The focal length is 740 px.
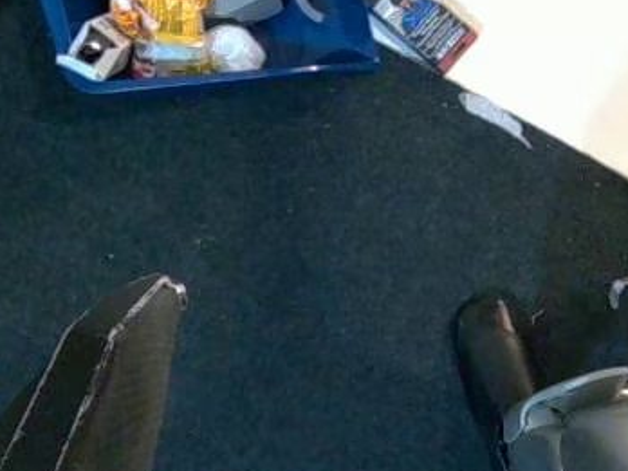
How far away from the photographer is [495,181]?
680mm

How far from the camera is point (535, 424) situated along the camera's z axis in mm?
371

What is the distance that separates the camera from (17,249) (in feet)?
2.21

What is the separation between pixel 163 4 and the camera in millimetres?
589

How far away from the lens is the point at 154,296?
98 millimetres

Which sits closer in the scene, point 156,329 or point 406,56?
point 156,329

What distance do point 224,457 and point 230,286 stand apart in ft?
0.49

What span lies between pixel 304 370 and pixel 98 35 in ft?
1.09

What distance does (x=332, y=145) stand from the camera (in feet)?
2.24

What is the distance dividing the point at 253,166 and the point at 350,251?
4.68 inches

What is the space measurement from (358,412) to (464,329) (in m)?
0.12

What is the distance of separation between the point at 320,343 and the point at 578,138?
12.27 inches

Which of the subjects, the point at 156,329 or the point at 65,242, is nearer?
the point at 156,329

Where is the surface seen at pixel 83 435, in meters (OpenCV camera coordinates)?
(-0.023, 0.020, 0.075)

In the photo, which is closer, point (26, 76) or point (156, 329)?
point (156, 329)

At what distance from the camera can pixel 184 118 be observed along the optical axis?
0.68m

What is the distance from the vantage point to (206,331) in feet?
2.19

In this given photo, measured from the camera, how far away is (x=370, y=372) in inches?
26.24

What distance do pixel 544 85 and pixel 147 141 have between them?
379 mm

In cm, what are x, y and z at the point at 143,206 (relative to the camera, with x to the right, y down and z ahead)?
(-15.4, -2.8, 67.6)

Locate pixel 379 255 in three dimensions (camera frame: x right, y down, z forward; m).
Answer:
(0.061, 0.017, 0.674)
